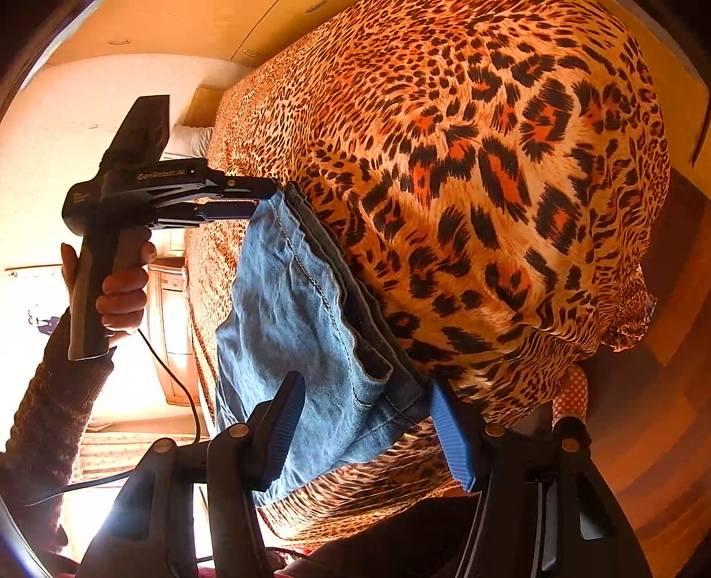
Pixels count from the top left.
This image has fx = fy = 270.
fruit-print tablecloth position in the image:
No fruit-print tablecloth in this image
bedspread in frame:
True
